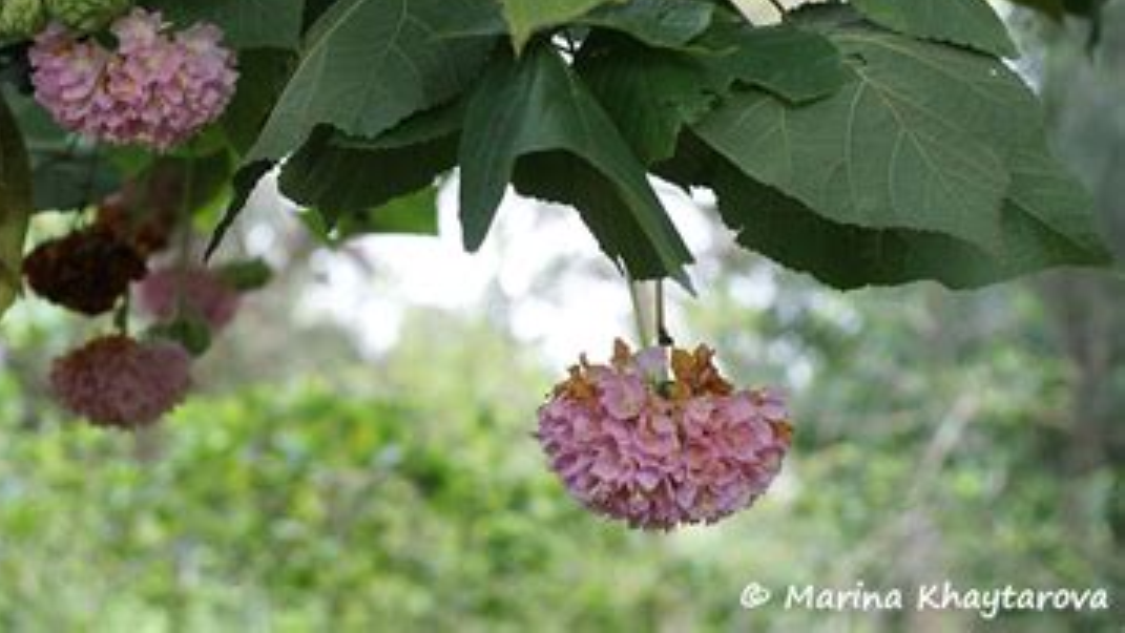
The distance from the camera to the hanging pink flower ball located at (663, 439) is 1.66 meters.
The distance from the camera to the green flower bud cluster located at (42, 1) is 1.76 meters.
A straight line from the large green leaf located at (890, 136) to the hanging pink flower ball located at (663, 439) would be 0.18 meters long.
In camera coordinates, the surface at (905, 67) has a depth of 1.69 meters.
The camera sees the large green leaf located at (890, 136) at a depth of 1.64 meters.
The camera is separated from the surface at (323, 96) by 1.69 meters.
Measured in 3D, the distance from the green flower bud cluster located at (42, 1) to the surface at (861, 146) is 0.42 meters.
The estimated depth of the surface at (679, 70) from the camera is 1.64 meters.
